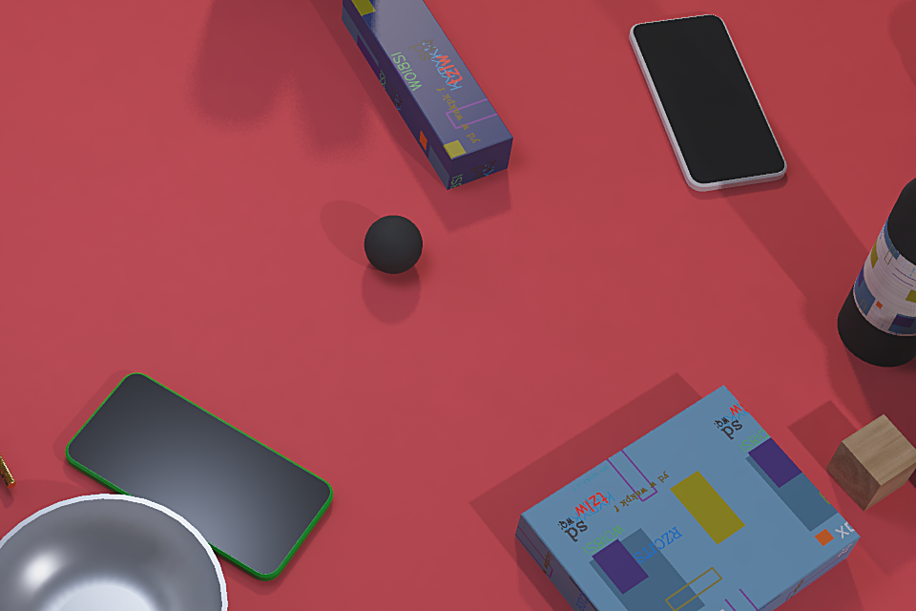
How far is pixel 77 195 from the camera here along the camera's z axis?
118.1 centimetres

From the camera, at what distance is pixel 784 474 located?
1.07 meters

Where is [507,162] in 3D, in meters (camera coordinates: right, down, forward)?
(0.035, -0.102, 1.221)

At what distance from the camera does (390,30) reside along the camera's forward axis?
48.87 inches

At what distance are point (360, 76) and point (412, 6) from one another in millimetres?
65

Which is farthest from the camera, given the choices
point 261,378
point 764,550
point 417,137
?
point 417,137

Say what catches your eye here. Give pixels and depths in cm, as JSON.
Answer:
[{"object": "cube", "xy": [873, 462], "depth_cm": 108.0}, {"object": "ball", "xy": [393, 244], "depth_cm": 113.9}]

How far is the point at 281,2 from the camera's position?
4.250 feet

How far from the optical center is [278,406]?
110.5 cm

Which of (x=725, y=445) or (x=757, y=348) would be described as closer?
(x=725, y=445)

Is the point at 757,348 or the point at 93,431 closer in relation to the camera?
the point at 93,431

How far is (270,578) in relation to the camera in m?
1.03

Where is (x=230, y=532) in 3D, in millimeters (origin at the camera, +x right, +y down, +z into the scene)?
(-139, 139, 1045)

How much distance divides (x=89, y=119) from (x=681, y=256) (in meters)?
0.43

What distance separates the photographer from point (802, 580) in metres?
1.04

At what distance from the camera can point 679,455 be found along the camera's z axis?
1.08 meters

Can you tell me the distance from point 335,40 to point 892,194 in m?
0.43

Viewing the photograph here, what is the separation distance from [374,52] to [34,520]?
1.436 feet
